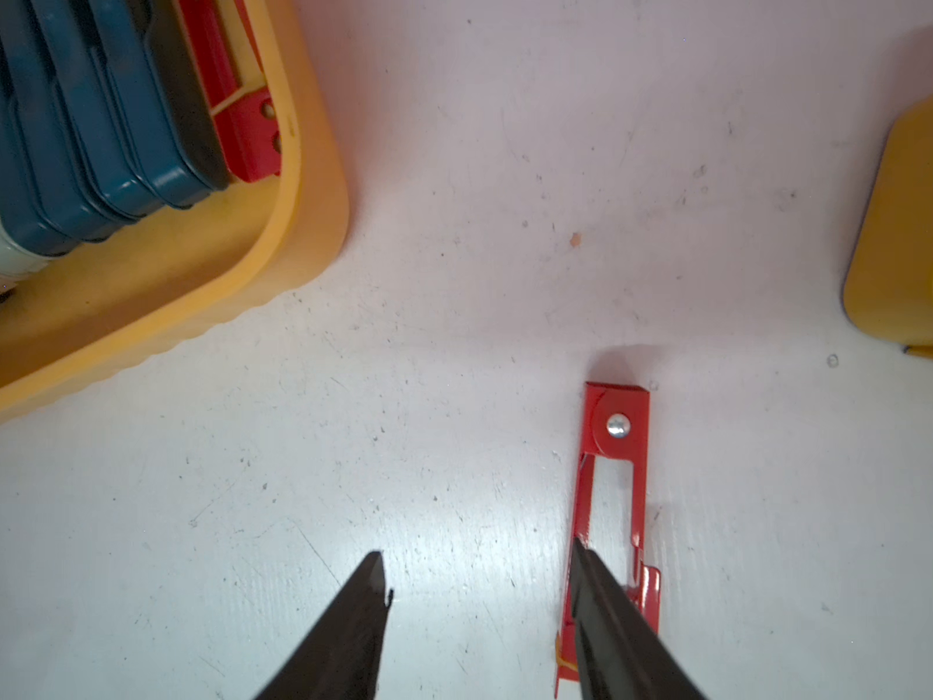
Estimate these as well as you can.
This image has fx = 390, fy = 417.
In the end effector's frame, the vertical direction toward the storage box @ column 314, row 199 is up.
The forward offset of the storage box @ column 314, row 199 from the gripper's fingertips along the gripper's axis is 11 centimeters.
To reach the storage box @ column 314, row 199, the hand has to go left.
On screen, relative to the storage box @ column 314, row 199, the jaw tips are lower.
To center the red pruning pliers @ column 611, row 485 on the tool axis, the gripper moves 6 centimeters right and 6 centimeters down.
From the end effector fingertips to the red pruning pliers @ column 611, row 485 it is 12 centimeters.
